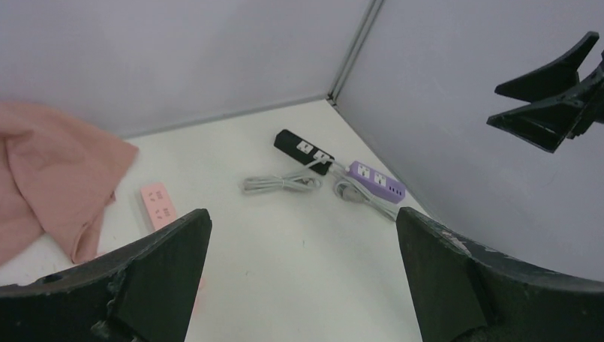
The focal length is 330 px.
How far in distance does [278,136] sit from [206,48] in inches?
10.30

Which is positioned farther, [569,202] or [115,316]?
[569,202]

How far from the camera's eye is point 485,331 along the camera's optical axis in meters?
0.07

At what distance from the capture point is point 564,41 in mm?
605

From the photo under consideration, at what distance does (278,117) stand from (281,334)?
56.4 cm

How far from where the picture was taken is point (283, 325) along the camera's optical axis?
569mm

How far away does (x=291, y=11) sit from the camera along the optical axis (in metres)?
0.76

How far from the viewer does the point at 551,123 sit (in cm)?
36.3

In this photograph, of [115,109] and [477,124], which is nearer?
[115,109]

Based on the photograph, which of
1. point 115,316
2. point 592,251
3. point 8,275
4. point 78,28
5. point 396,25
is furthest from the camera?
point 396,25

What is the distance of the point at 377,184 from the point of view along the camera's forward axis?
2.650 ft

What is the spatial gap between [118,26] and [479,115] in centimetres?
78.0

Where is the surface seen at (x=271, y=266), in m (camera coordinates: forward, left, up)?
(0.632, 0.060, -0.186)

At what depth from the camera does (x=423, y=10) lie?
79.4 cm

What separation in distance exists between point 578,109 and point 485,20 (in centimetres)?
45.6

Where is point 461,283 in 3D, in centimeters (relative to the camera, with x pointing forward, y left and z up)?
(8.6, -4.3, -3.0)

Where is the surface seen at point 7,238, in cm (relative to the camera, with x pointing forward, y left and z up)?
(50.8, 45.9, -10.5)

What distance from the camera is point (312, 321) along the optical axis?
58.8 cm

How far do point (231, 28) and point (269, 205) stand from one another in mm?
392

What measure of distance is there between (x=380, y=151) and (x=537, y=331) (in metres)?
0.99

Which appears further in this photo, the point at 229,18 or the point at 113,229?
the point at 229,18

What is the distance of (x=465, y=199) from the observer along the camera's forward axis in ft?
2.81

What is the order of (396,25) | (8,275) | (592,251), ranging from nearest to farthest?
(8,275), (592,251), (396,25)
